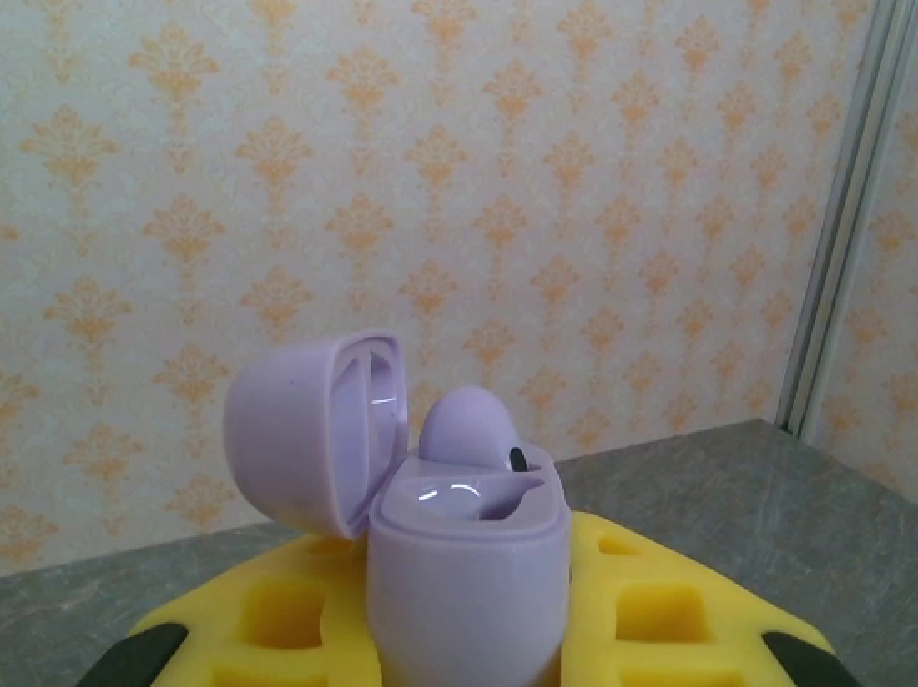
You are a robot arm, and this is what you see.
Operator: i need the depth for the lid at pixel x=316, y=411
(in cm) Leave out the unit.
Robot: 6.1
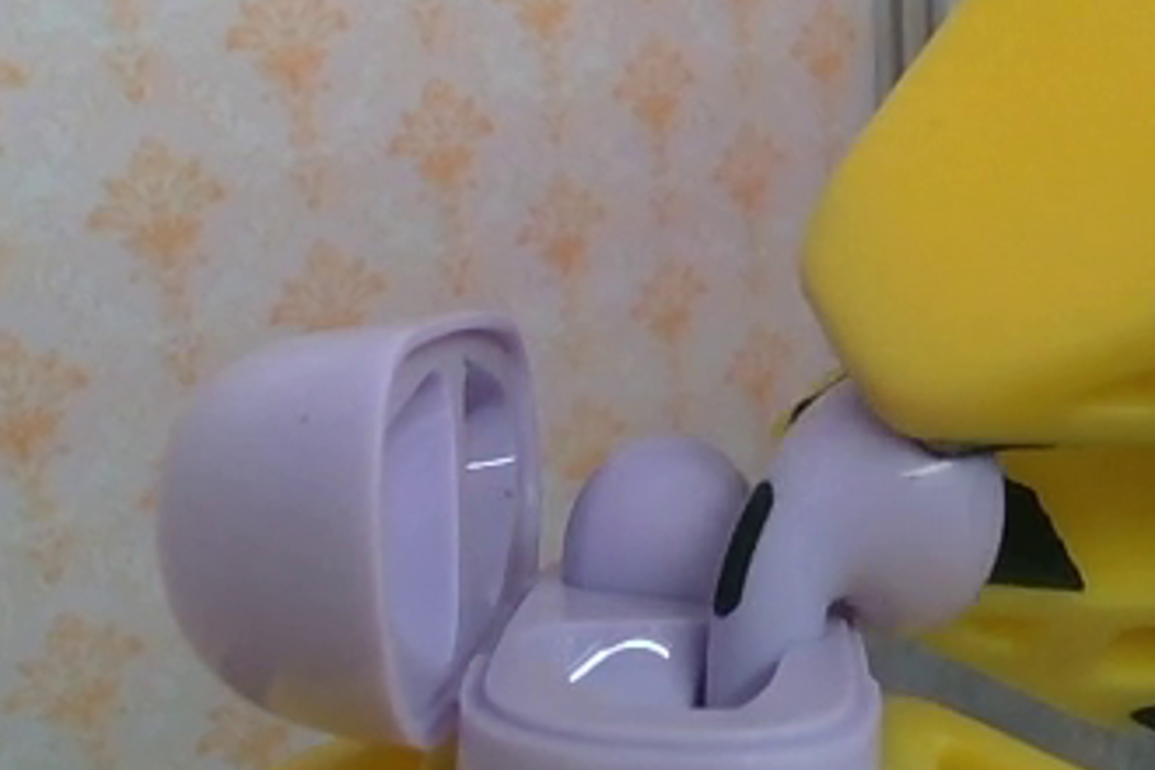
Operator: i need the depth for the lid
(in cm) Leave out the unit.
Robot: 5.9
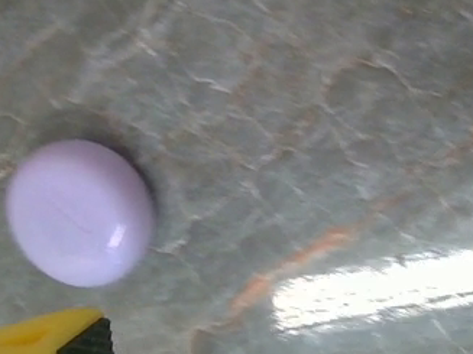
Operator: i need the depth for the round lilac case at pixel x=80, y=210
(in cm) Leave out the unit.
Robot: 17.4
